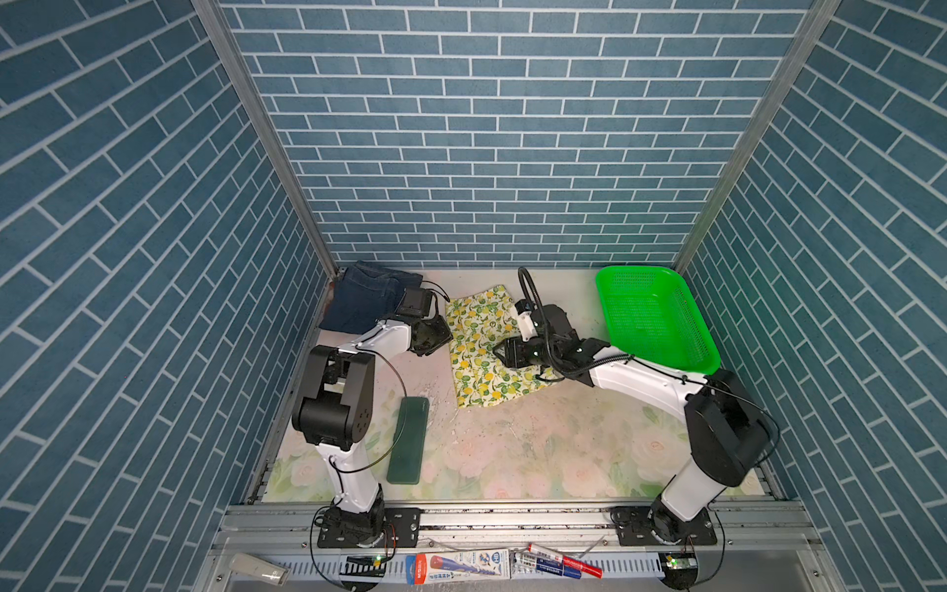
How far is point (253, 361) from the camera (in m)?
0.860
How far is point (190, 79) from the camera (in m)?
0.693
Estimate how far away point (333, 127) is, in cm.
90.8
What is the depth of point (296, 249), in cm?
106.4
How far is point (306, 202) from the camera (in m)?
1.062
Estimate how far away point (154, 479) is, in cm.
60.5
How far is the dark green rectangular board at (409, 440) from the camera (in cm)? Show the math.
Physical span ~ 19.6 cm
Endpoints: (403, 482), (415, 397)
Apparent span = sqrt((415 - 403)**2 + (482 - 397)**2) = 86 px
Focal length ~ 360 px
Depth = focal length * physical span / apparent span = 360 * 19.6 / 86 = 82.0 cm
